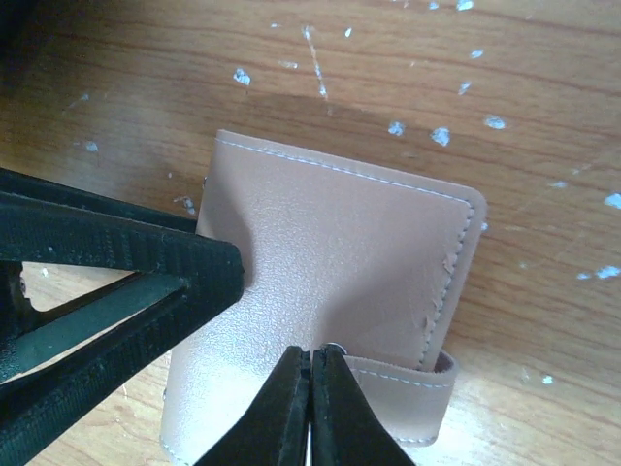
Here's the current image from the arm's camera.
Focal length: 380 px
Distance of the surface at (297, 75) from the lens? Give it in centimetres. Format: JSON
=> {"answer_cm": 11.5}
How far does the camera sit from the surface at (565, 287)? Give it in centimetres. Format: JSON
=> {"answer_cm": 9.8}
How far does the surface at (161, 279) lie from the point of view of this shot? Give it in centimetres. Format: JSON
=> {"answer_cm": 12.4}
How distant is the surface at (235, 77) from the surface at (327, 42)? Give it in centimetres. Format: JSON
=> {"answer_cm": 3.2}
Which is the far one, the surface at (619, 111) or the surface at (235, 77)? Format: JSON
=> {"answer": "surface at (235, 77)"}
